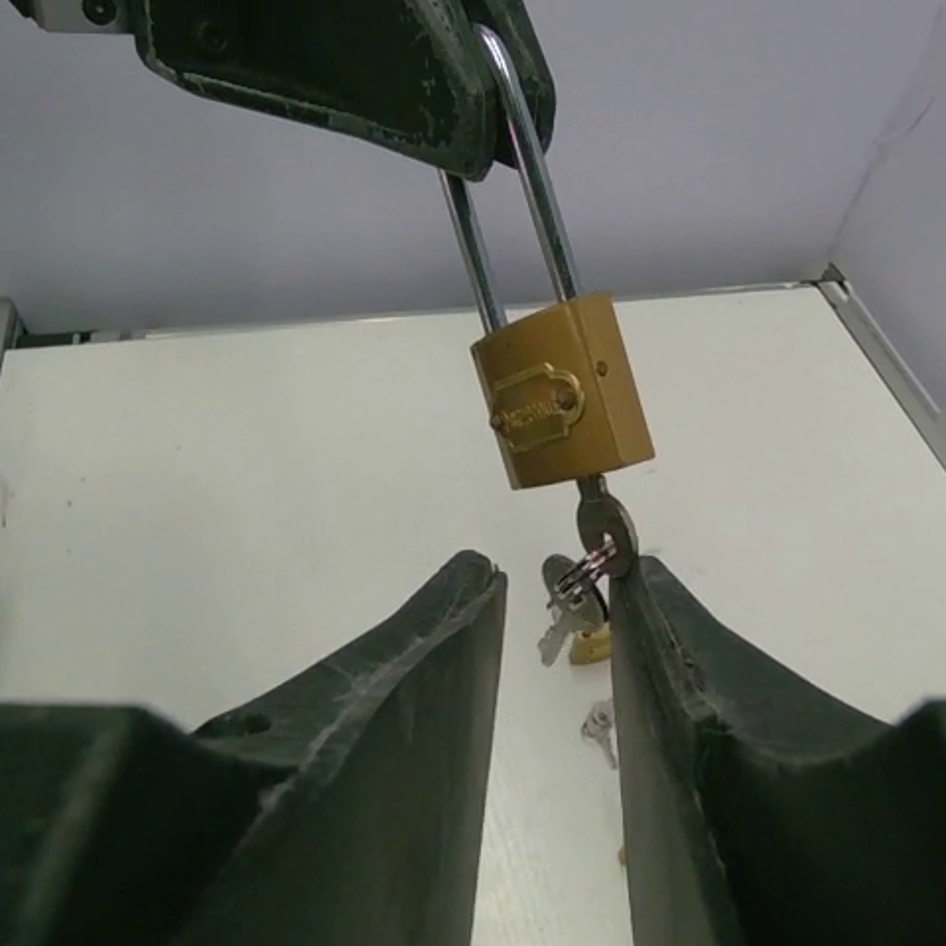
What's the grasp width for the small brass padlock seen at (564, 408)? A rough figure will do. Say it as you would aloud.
Twenty-three millimetres
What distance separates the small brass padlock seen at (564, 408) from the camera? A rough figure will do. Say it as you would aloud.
One hundred twenty-seven millimetres
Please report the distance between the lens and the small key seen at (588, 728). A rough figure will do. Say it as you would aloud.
Five hundred three millimetres
